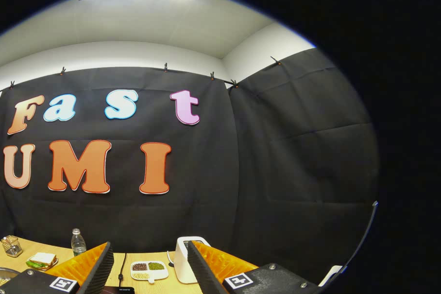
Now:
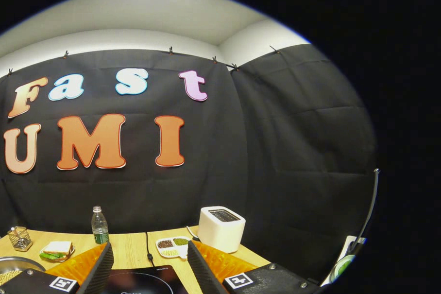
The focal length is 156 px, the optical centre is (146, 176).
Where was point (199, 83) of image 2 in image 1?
[192, 104]
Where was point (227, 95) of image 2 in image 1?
[222, 116]
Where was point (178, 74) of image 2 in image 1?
[170, 95]
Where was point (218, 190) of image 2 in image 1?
[203, 218]
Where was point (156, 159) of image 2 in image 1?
[140, 186]
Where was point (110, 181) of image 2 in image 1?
[95, 205]
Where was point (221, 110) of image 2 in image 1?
[214, 133]
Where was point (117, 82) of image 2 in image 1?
[106, 105]
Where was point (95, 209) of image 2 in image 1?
[75, 231]
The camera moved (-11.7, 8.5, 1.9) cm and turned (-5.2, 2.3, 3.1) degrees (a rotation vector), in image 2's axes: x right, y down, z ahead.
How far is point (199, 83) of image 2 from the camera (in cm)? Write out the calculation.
Match in image 1: (192, 104)
Lens distortion: too large to triangulate
Depth ≈ 80.5 cm
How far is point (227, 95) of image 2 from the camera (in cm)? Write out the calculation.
Match in image 1: (222, 116)
Lens distortion: too large to triangulate
Depth ≈ 85.2 cm
